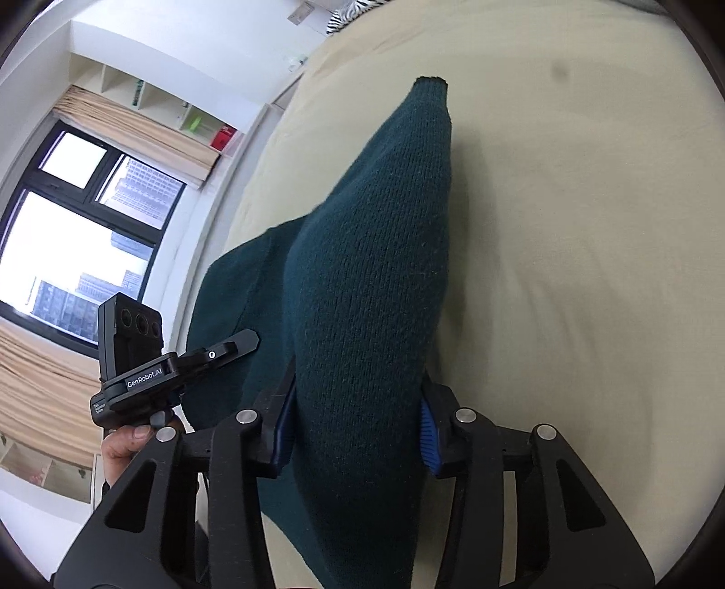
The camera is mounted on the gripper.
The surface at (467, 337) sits 13 cm from the camera.
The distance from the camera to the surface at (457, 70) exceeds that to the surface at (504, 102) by 4 cm.
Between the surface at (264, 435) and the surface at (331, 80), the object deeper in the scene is the surface at (331, 80).
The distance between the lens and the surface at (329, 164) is 29 cm.
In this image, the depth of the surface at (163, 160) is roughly 176 cm.
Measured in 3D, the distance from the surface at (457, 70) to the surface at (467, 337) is 24 cm.
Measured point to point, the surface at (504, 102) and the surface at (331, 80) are 43 cm apart.
